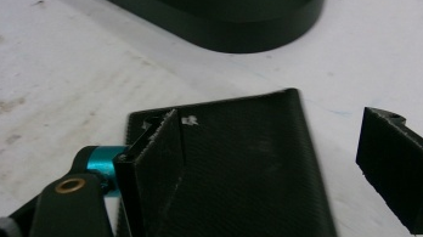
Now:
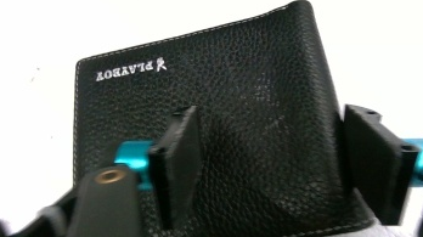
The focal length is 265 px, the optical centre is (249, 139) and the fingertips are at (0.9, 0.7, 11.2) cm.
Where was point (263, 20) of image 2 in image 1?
[267, 98]
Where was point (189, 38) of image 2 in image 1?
[214, 104]
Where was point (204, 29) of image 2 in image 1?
[226, 100]
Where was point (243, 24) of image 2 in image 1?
[253, 99]
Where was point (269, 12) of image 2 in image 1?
[271, 93]
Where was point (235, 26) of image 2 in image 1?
[248, 100]
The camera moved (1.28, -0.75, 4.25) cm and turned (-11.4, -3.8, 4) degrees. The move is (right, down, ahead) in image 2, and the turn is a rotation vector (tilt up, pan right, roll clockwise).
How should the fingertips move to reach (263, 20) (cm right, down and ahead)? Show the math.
In image 1: (267, 98)
Lens distortion: small, but the shift is too small to rely on once the turn is undone
Depth ≈ 11.8 cm
Right of the camera = (x − centre x) × depth / focal length = (263 − 249) × 11.8 / 265 = 0.6 cm
Down from the camera = (y − centre y) × depth / focal length = (20 − 139) × 11.8 / 265 = -5.3 cm
From the fingertips = (right, down, depth) − fingertips = (0.6, -5.3, 11.8) − (0.9, 0.7, 11.2) = (-0.3, -6.0, 0.6) cm
Is that point where the fingertips would close? no
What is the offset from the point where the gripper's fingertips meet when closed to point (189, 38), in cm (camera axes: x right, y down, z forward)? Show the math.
In image 1: (214, 104)
Lens distortion: small
Without the rotation = (214, 104) rotated by (11.4, 3.8, -4) degrees = (226, 51)
Shift in x = 226 − 189 = 37 px
Pixels from centre = 226 − 249 = -23 px
Depth = (focal length × move right − pixels from centre × move ahead) / shift = (265 × 1.28 − (-23) × 4.25) / 37 = (339.2 − (-97.75)) / 37 = 436.95 / 37 = 11.8 cm
Right of the camera = (x − centre x) × depth / focal length = (189 − 249) × 11.8 / 265 = -2.7 cm
Down from the camera = (y − centre y) × depth / focal length = (38 − 139) × 11.8 / 265 = -4.5 cm
From the fingertips = (right, down, depth) − fingertips = (-2.7, -4.5, 11.8) − (0.9, 0.7, 11.2) = (-3.6, -5.2, 0.6) cm
Is that point where the fingertips would close? no
